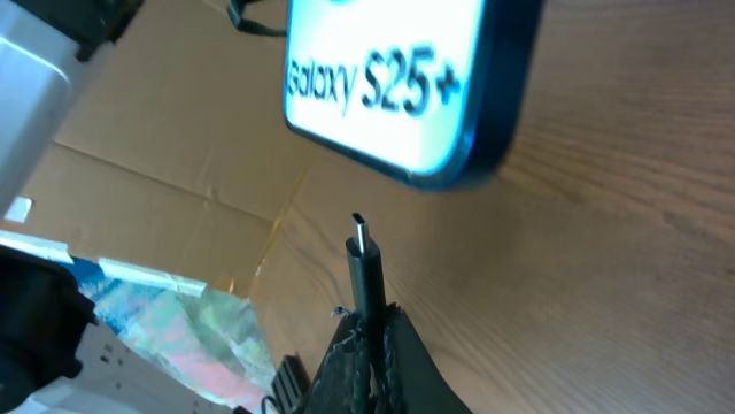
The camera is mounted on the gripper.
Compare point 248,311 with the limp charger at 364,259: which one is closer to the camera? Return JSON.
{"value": "limp charger at 364,259"}
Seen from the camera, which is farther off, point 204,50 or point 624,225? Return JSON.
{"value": "point 204,50"}
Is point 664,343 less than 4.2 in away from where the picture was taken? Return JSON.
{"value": false}
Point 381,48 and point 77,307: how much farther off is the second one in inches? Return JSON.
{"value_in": 9.3}
